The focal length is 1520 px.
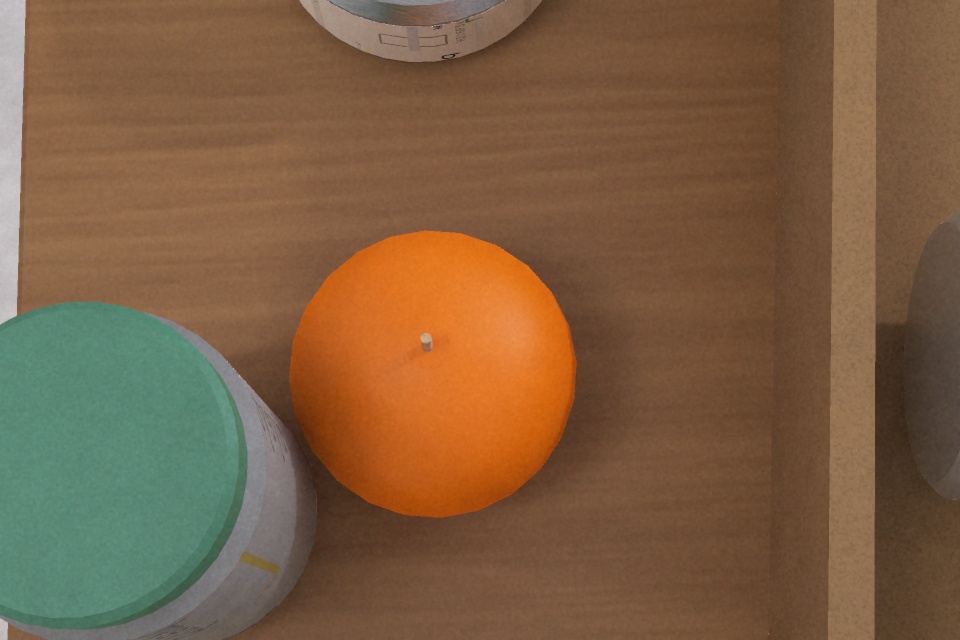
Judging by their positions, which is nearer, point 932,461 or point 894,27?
point 932,461

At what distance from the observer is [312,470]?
0.420 m

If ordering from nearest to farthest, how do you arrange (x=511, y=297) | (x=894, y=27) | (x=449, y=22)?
(x=511, y=297) → (x=449, y=22) → (x=894, y=27)

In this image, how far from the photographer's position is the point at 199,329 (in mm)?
428

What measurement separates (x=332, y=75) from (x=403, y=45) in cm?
2.8

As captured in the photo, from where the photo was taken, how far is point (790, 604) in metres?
0.380

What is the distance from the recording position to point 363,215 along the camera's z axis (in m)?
0.435

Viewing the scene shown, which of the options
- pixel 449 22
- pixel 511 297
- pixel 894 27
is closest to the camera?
pixel 511 297

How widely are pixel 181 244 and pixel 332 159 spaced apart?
0.050 meters

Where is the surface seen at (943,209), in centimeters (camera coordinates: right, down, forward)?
(13.2, -3.1, 43.1)

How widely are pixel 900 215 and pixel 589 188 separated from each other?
0.089 meters

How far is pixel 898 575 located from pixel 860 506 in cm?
7.8

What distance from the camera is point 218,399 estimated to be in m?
0.302

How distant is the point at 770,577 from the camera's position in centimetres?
41.0

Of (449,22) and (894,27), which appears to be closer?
(449,22)

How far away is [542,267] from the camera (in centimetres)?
43.1

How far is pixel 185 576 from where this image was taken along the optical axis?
29.6 centimetres

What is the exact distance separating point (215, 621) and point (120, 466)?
0.218 feet

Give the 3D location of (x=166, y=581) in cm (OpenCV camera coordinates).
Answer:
(-6.1, 5.1, 29.4)

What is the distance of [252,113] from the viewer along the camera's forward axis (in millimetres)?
442

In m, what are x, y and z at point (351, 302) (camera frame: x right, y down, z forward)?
(-0.031, -0.004, 0.366)

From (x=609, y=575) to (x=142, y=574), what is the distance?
0.157 meters

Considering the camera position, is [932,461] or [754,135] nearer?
[932,461]
